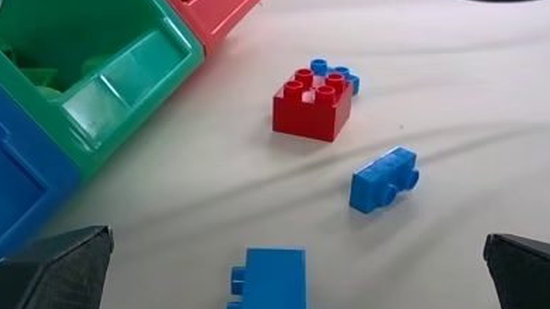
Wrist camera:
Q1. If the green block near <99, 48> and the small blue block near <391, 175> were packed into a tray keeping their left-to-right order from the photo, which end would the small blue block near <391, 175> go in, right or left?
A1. Right

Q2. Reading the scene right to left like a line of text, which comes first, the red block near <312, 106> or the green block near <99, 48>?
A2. The red block

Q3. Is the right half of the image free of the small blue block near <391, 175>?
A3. No

